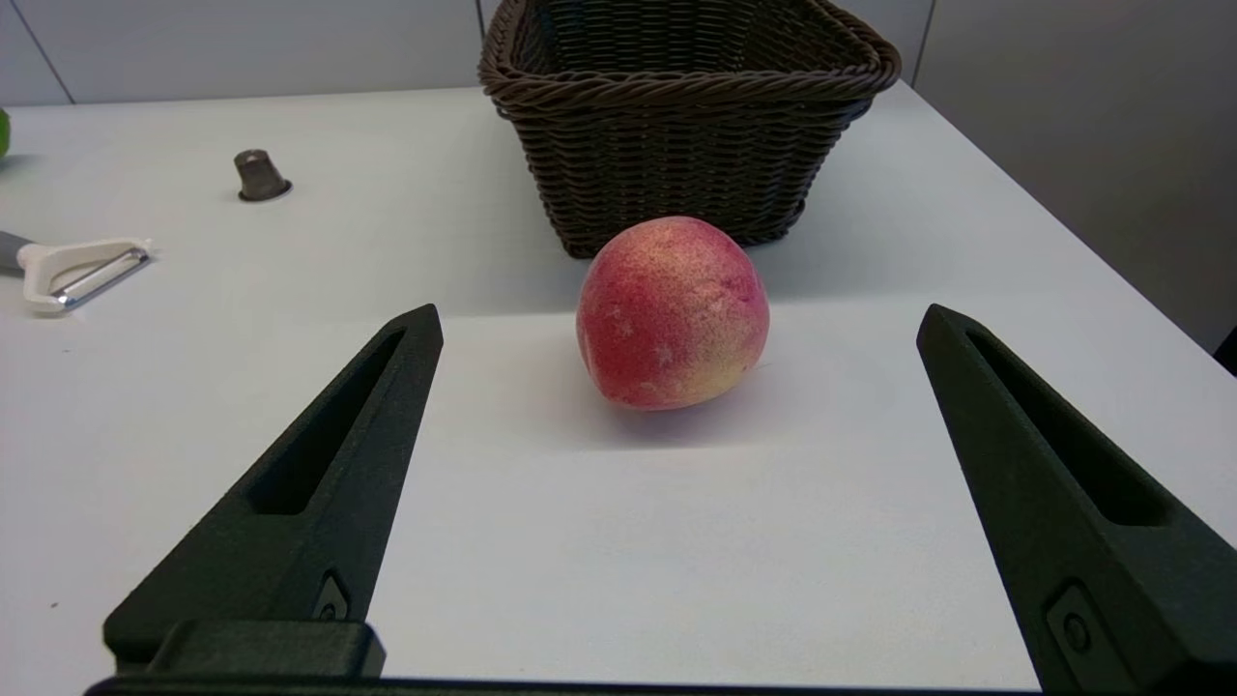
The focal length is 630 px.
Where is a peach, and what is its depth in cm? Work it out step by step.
Pixel: (672, 315)
Edge pixels: (578, 339), (761, 286)
Apparent size = sqrt((761 - 578)^2 + (339 - 286)^2) = 191 px
Actual size ≈ 8.3 cm
Depth = focal length * actual size / apparent size = 630 * 8.3 / 191 = 27.4 cm
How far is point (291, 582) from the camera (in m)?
0.073
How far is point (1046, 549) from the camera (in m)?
0.086
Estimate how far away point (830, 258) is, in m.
0.405
